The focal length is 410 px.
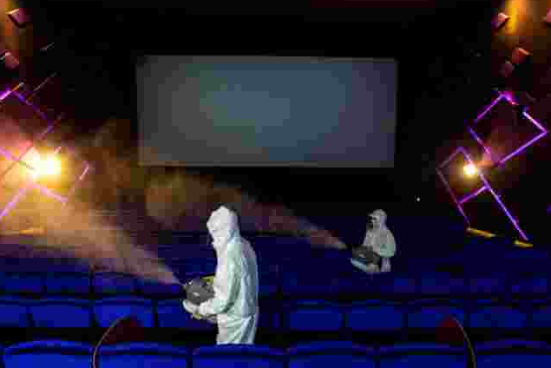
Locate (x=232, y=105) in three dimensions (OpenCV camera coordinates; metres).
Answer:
(-1.13, -2.12, 10.93)

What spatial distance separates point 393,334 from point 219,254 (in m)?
1.75

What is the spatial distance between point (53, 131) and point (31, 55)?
1.63 m

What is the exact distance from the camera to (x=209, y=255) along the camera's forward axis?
5.96 m

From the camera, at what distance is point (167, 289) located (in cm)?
440

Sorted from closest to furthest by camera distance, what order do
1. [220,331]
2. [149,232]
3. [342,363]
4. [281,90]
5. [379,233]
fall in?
[342,363] → [220,331] → [379,233] → [149,232] → [281,90]

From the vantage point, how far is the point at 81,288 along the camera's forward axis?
175 inches

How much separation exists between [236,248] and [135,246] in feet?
13.5

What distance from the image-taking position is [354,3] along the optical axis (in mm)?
7936

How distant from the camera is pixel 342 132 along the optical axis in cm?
1124

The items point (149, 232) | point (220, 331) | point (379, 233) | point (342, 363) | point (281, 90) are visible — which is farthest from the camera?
point (281, 90)

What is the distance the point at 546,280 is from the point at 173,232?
19.5 feet

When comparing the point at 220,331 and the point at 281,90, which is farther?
the point at 281,90

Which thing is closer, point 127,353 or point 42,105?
point 127,353

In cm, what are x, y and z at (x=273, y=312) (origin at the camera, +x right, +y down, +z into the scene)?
(-1, 115, 373)

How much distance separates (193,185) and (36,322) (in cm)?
764

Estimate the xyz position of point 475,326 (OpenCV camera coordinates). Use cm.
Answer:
(175, 124, 359)

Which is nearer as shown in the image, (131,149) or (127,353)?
(127,353)

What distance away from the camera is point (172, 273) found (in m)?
5.13

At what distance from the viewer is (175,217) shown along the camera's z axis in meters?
9.77

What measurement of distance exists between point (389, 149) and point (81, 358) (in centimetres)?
1007

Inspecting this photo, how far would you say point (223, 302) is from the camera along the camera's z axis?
121 inches

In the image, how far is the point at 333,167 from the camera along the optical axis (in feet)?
37.6
